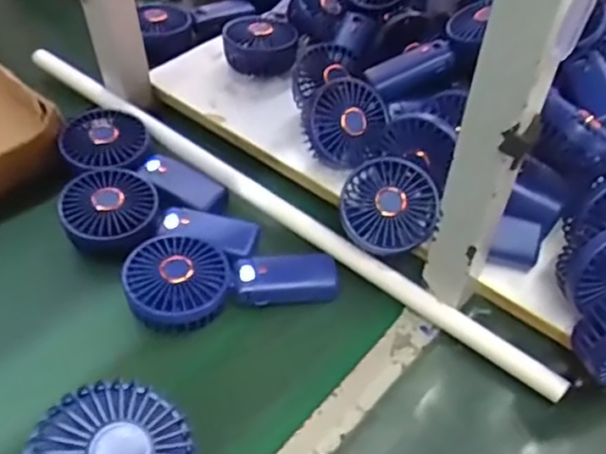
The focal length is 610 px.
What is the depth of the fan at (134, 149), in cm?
62.2
